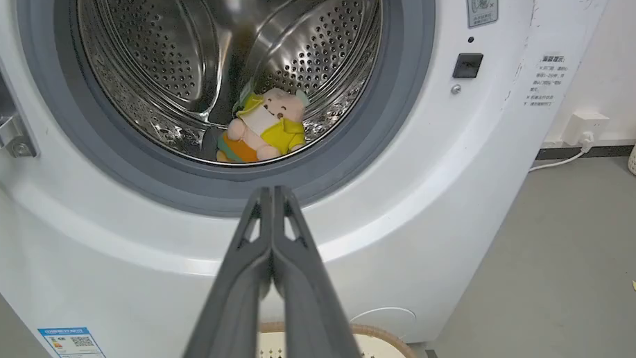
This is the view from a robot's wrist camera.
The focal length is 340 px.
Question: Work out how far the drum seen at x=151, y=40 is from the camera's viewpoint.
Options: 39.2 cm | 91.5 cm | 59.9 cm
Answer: 59.9 cm

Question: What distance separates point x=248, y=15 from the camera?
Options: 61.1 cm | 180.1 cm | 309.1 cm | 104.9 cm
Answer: 61.1 cm

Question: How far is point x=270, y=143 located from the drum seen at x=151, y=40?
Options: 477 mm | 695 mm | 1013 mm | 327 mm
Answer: 327 mm

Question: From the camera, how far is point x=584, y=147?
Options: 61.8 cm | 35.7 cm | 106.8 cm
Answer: 106.8 cm

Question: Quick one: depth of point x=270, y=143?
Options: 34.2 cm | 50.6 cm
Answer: 50.6 cm

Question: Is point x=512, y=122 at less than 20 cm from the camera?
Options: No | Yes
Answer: No

